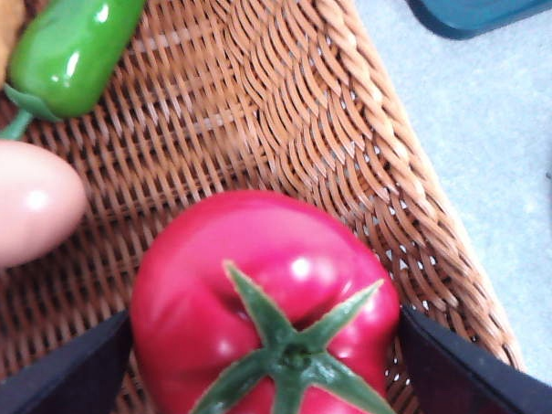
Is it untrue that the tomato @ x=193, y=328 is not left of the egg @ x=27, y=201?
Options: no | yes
no

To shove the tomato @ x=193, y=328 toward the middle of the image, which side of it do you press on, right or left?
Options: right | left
left

